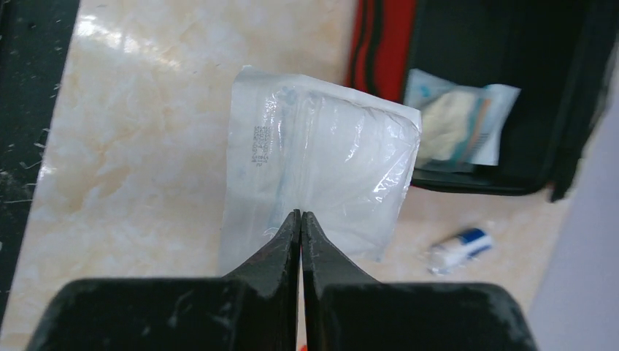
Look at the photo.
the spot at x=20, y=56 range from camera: 206 millimeters
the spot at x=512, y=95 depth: 342 millimeters
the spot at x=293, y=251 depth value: 99 millimeters
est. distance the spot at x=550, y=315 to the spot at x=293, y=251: 627 millimeters
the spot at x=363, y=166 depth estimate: 162 millimeters
